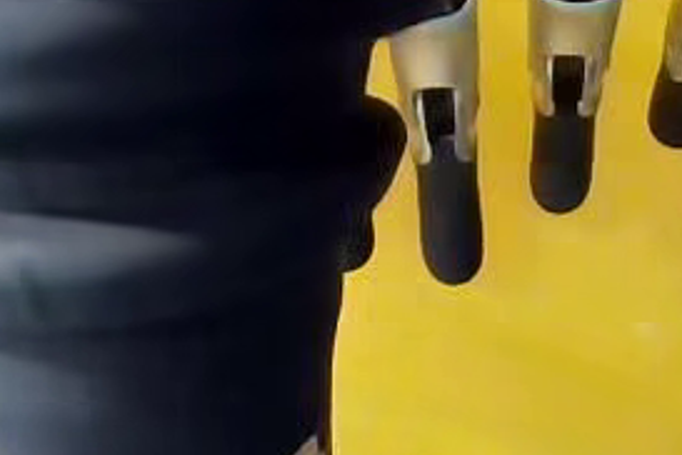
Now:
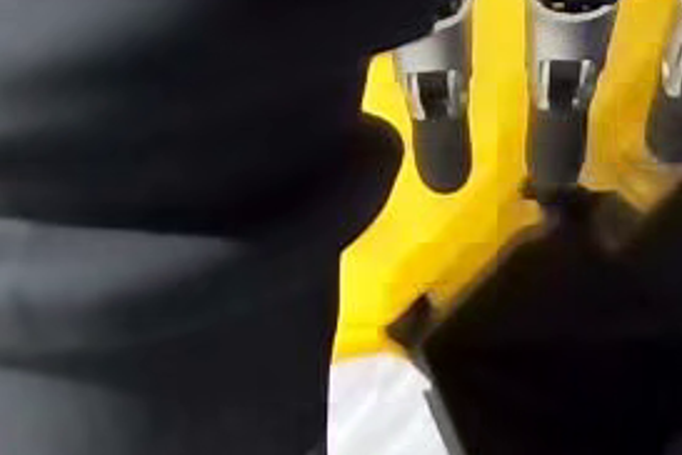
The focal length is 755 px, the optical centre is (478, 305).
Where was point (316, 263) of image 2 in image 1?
on the gripper
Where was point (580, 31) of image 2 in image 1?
on the gripper
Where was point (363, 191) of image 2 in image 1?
on the gripper
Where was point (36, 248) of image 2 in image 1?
on the gripper
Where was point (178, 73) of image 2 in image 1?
on the gripper
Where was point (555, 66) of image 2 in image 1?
on the gripper
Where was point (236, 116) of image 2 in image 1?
on the gripper
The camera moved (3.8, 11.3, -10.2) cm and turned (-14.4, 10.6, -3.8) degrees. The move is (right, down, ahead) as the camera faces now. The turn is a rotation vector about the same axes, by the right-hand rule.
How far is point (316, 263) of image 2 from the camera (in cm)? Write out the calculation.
In image 1: it moves with the camera, so can't triangulate
Depth by eye: about 5.0 cm
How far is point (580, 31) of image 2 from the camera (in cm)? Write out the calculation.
In image 1: it moves with the camera, so can't triangulate
Depth by eye: about 15.3 cm
